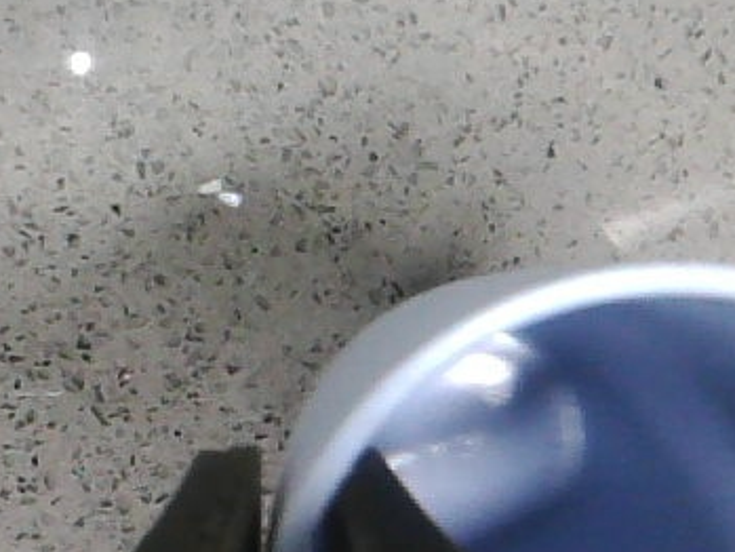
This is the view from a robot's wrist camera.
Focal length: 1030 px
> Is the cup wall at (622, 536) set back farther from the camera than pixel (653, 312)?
Yes.
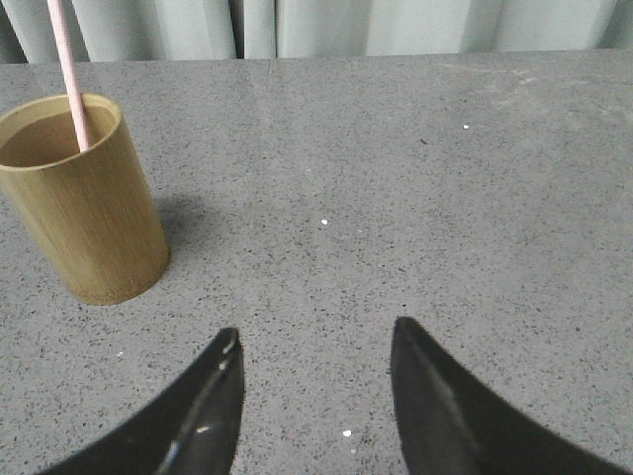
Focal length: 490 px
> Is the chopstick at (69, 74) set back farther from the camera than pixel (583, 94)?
No.
